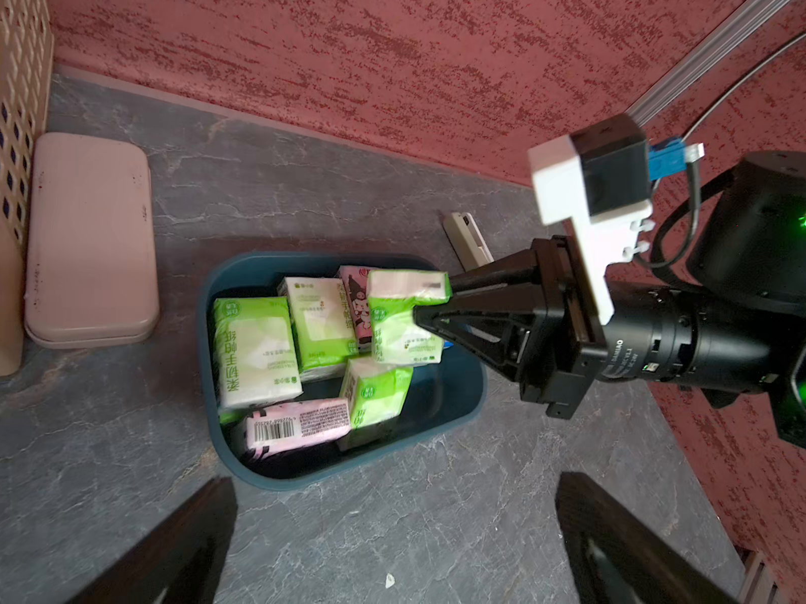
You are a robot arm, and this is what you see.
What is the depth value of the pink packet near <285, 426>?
around 9.0 inches
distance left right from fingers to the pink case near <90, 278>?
left by 8.3 inches
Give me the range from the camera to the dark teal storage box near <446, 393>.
around 14.4 inches
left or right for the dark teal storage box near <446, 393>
right
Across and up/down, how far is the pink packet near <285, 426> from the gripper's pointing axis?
left by 3.0 inches / down by 3.4 inches
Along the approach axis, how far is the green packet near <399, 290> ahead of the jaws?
around 5.3 inches
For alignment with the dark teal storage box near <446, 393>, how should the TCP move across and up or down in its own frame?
right by 2.1 inches / down by 6.4 inches
